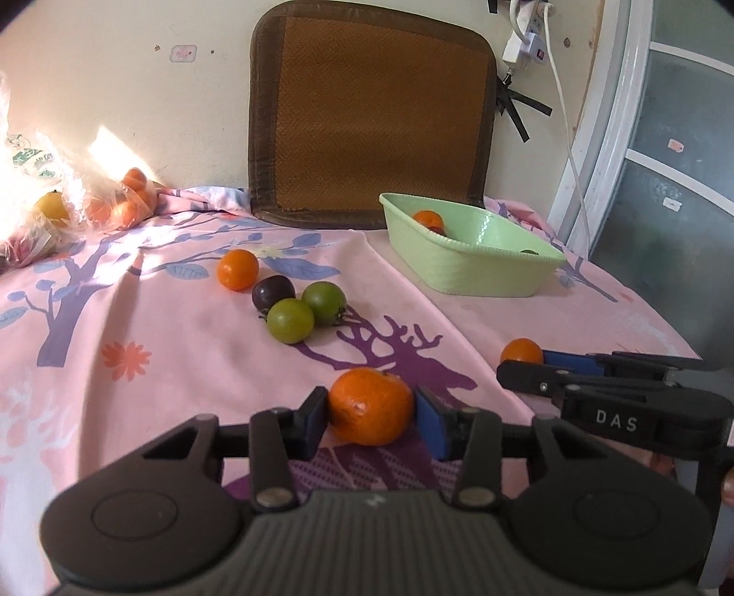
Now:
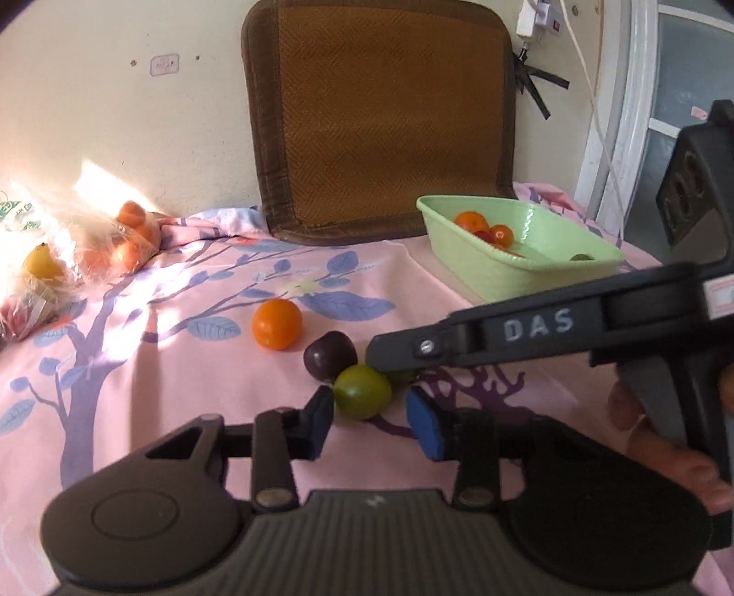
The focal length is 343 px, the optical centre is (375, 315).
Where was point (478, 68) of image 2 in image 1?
[460, 88]
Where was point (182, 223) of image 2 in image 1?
[177, 194]
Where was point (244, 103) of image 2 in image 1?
[246, 97]
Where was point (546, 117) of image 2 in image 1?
[524, 140]
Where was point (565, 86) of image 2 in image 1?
[548, 112]
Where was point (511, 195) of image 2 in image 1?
[479, 206]
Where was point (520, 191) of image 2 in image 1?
[489, 205]
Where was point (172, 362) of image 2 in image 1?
[148, 290]
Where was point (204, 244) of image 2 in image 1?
[193, 214]
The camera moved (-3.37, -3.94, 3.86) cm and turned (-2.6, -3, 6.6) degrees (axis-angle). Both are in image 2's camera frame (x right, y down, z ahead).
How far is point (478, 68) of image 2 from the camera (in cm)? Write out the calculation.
Match in image 1: (460, 88)
Lens distortion: too large to triangulate
Depth by eye ≈ 37.4 cm
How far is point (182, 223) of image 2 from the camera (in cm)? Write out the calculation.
Match in image 1: (177, 194)
Lens distortion: too large to triangulate
Depth by eye ≈ 34.3 cm
